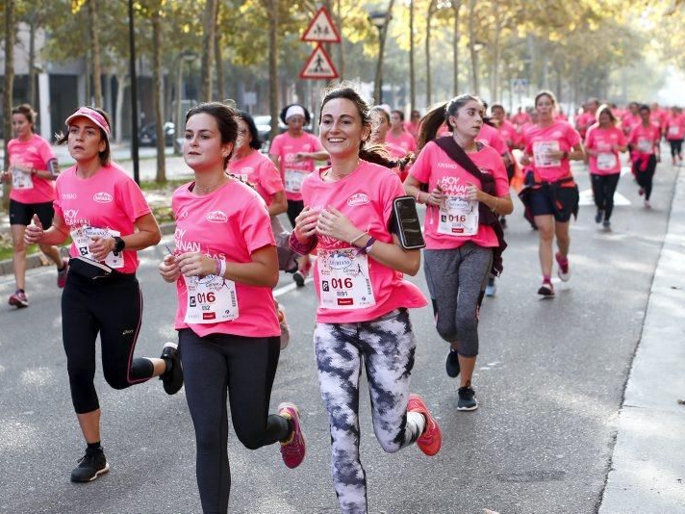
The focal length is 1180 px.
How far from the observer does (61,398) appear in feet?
24.1

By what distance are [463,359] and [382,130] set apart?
14.4 feet

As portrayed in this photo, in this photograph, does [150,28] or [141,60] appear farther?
[141,60]

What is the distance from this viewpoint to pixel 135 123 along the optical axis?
74.9 ft

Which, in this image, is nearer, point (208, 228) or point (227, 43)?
point (208, 228)

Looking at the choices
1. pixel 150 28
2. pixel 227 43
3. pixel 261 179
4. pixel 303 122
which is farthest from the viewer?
pixel 150 28

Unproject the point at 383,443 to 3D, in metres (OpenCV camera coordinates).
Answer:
(0.17, 0.76, 4.79)

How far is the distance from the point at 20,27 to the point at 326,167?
191 feet

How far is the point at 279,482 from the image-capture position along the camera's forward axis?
5.60 metres

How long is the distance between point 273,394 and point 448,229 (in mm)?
1561

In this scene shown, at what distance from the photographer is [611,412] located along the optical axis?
690cm

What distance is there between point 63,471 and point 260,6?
110ft

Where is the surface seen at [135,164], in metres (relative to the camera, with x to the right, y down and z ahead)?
(-4.03, -1.80, 22.83)

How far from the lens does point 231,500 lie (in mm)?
5348

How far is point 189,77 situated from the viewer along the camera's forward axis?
6731 cm

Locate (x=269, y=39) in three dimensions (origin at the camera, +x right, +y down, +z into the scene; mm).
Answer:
(-1625, -4852, 26286)

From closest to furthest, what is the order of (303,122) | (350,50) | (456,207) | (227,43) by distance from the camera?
1. (456,207)
2. (303,122)
3. (227,43)
4. (350,50)

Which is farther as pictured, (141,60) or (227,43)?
(141,60)

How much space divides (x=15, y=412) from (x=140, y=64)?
51611 millimetres

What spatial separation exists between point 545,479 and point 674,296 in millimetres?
6091

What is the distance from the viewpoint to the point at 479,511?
516 cm

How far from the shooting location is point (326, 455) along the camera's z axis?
6078 millimetres

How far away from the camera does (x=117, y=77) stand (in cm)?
5783
